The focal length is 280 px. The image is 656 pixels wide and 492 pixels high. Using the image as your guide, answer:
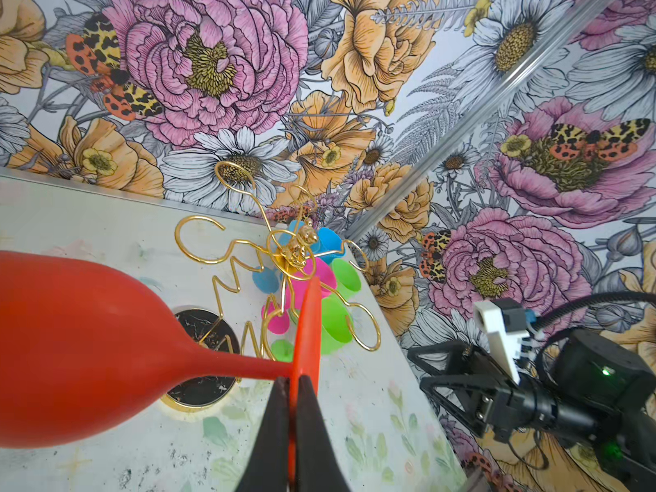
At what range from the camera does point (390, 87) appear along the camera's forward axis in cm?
68.0

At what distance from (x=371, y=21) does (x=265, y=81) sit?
9.12 inches

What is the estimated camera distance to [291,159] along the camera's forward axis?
2.325ft

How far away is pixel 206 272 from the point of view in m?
0.57

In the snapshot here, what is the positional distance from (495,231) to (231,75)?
76.6cm

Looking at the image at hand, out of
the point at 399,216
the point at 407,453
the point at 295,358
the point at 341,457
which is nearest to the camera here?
the point at 295,358

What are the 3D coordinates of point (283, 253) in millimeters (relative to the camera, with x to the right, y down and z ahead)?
(-53, 7, 310)

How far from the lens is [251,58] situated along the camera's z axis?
48.8cm

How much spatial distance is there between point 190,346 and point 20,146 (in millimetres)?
621

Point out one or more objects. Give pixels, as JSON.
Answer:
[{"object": "red glass", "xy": [36, 349]}]

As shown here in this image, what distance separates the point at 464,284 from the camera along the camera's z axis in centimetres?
87.0

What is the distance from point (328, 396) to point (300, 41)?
66.8 cm

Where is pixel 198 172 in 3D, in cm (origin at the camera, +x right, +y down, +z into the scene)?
(-30.9, -16.3, 61.7)

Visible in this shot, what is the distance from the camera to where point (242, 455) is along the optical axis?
1.400ft

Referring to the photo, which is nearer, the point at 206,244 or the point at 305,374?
the point at 305,374

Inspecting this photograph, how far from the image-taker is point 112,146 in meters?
0.49

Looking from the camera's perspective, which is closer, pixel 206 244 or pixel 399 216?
pixel 206 244

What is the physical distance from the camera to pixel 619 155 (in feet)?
2.26
